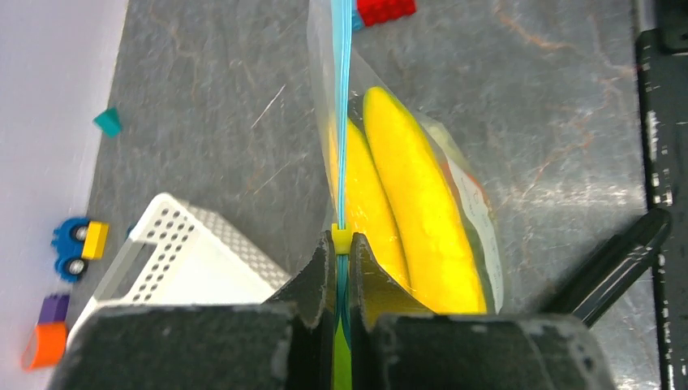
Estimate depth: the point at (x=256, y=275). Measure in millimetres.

317

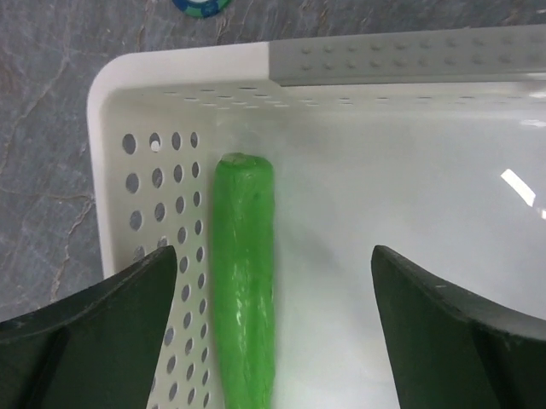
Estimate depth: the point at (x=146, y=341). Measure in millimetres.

111

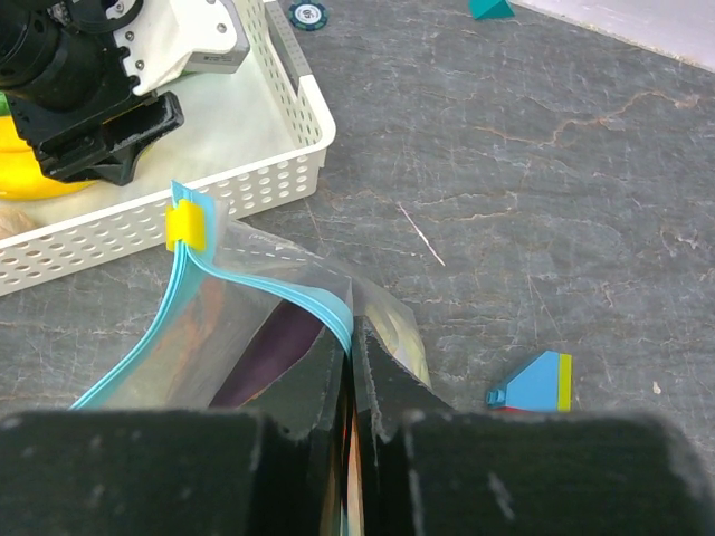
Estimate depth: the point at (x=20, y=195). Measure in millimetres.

370

